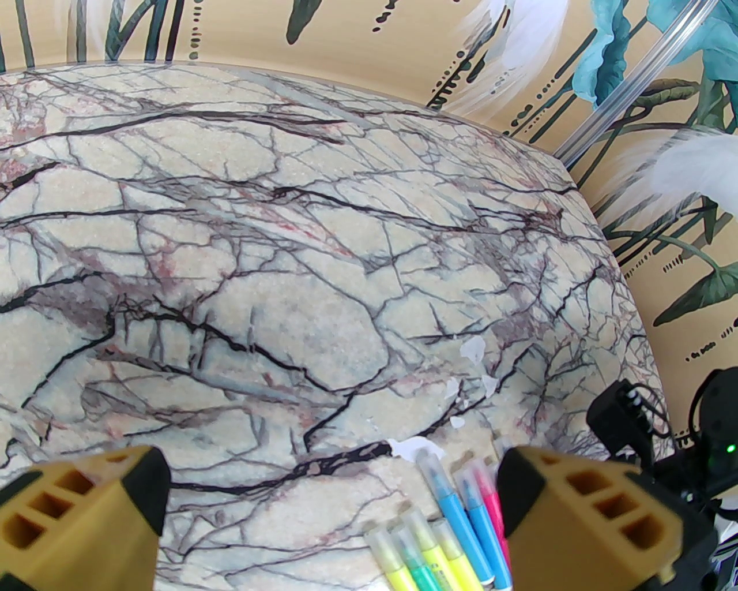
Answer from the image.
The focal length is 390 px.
the pen cap located at (377,538) from fingertips, gripper axes ... right by 3.6 centimeters, down by 16.4 centimeters and forward by 4.9 centimeters
the green pen L/R ... right
range to the green pen ... 21.4 centimeters
